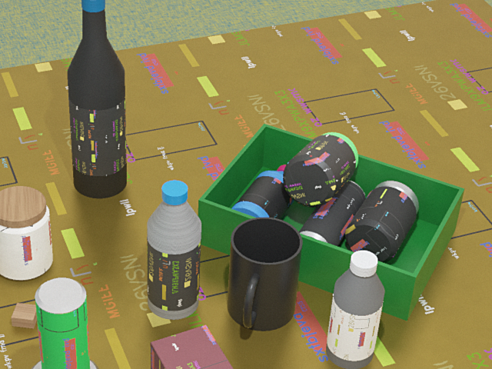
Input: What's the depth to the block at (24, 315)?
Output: 1.33 meters
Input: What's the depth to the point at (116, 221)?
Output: 1.49 meters
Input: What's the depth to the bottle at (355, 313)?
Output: 1.25 meters
